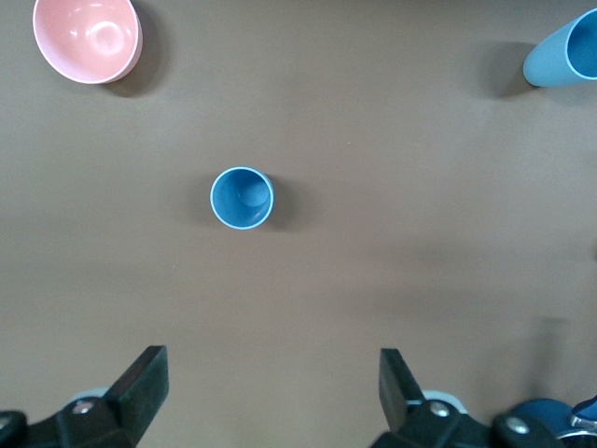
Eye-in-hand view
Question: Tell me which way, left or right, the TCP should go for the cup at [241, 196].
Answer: Left

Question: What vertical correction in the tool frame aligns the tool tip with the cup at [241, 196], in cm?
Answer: 5.8 cm up

